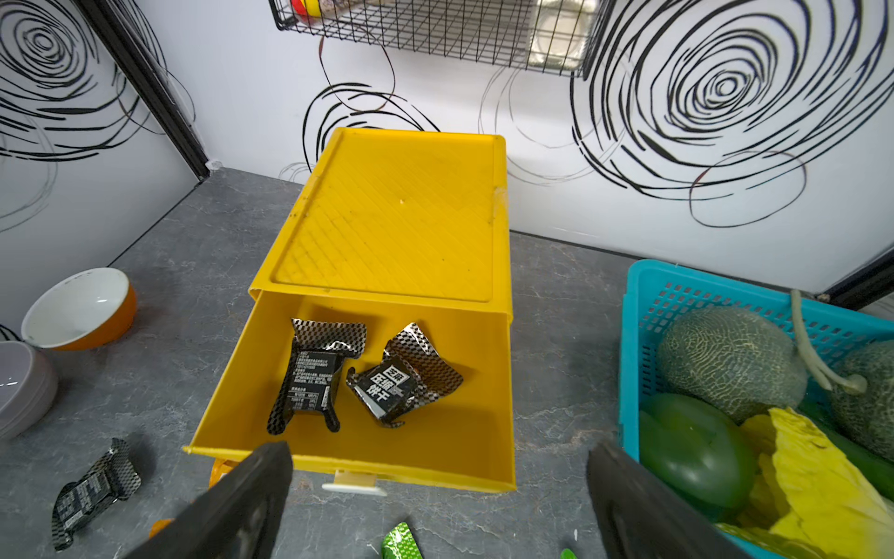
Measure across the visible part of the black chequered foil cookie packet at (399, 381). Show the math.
Physical span ≈ 7.0 cm
Opposite edges: (366, 406), (437, 353)
Apparent span = sqrt((437 - 366)^2 + (406 - 353)^2) = 89 px
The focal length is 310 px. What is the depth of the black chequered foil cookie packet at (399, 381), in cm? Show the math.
Distance = focal length * physical span / apparent span = 310 * 7.0 / 89 = 24.4 cm
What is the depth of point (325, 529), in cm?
32.4
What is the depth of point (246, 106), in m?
0.585
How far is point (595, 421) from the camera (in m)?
0.380
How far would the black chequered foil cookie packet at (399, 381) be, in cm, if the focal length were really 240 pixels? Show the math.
Distance = focal length * physical span / apparent span = 240 * 7.0 / 89 = 18.9 cm
